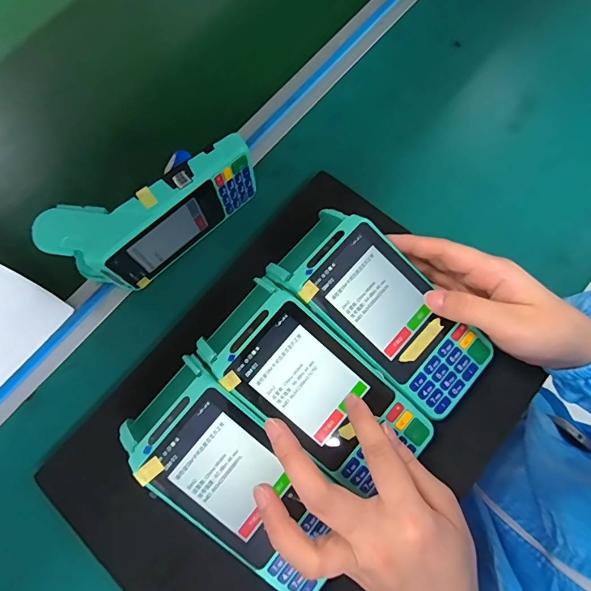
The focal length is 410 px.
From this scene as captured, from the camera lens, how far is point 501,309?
0.855ft

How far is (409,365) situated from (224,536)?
6.53 inches

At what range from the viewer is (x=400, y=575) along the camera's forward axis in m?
0.215

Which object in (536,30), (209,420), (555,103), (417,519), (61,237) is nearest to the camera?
(417,519)

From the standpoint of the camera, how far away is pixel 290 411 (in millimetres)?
271

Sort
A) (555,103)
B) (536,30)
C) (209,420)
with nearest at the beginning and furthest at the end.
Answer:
(209,420) → (555,103) → (536,30)

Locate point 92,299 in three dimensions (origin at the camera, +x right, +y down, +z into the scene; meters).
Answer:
(-0.181, 0.003, 0.361)

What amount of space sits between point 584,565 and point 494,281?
0.579 feet

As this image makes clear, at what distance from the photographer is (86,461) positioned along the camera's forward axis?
30.5 cm

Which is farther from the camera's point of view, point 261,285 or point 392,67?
point 392,67

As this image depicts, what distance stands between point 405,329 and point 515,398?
112 millimetres

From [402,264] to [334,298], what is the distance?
0.185 feet

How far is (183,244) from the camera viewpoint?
353mm

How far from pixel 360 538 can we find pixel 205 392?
4.84 inches

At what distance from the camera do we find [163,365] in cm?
34.6

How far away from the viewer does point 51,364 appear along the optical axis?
347 mm

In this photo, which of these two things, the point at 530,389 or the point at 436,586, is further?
the point at 530,389

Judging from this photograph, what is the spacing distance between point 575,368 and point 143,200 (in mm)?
326

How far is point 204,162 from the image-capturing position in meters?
0.309

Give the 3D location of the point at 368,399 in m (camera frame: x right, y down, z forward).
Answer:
(0.050, 0.072, 0.279)

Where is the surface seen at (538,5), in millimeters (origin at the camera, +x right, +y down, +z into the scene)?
(277, -331, 464)

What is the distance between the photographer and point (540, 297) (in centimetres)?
25.9
